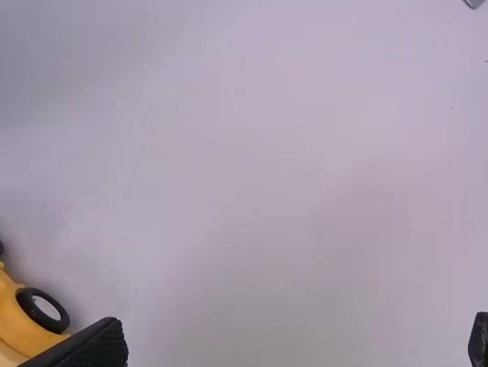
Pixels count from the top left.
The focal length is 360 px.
In the left-right direction, the car is displaced from the claw by 0.11 meters to the left.
In the gripper's forward direction, the gap from the tips to the car measures 0.05 meters.
